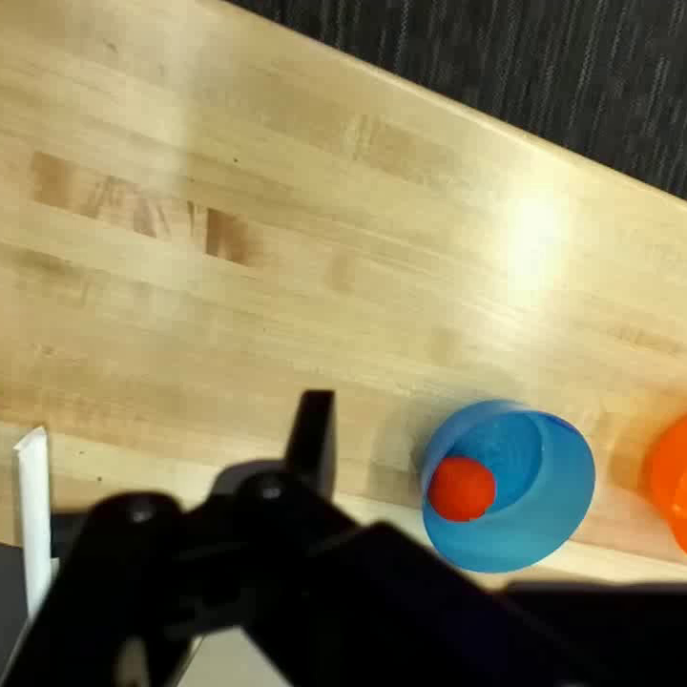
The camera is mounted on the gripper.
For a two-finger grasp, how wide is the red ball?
1.7 inches
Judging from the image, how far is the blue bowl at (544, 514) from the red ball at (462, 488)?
3.3 inches
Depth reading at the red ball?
17.6 inches
